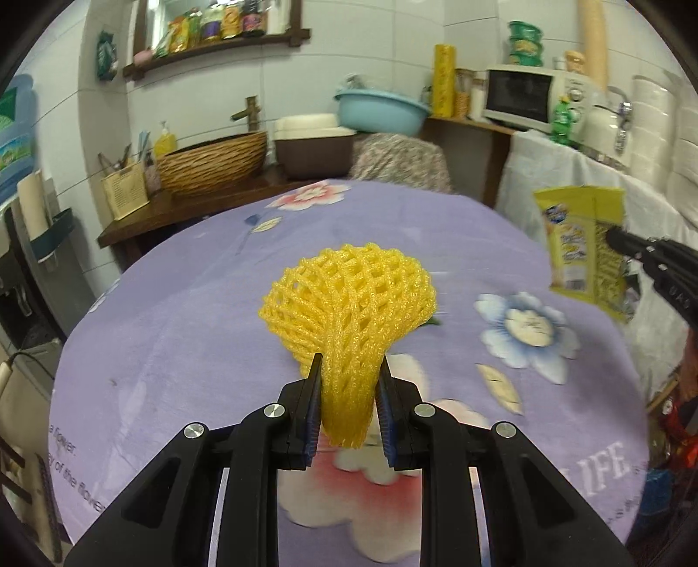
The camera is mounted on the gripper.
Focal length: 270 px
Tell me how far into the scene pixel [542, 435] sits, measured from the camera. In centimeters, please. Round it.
16
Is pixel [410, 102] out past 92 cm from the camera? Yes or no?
No.
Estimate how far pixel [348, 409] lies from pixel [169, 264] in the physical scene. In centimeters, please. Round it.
36
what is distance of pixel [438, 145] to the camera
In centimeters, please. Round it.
117
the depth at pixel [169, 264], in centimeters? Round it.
33
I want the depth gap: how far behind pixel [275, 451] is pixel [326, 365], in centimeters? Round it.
4
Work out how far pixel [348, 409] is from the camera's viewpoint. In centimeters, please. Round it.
9
